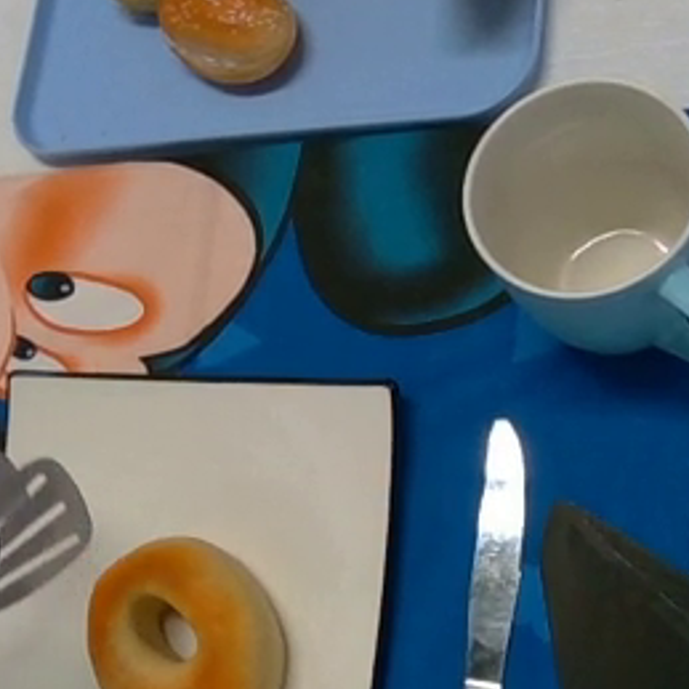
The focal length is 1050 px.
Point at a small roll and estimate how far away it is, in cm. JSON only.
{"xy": [230, 25], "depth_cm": 51.4}
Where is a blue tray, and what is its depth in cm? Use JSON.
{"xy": [411, 41], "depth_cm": 51.6}
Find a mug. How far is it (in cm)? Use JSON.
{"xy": [589, 214], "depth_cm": 42.6}
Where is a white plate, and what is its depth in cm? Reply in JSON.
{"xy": [270, 472], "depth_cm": 47.6}
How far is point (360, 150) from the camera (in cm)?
50.9
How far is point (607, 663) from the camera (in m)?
0.118
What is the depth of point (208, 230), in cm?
53.5
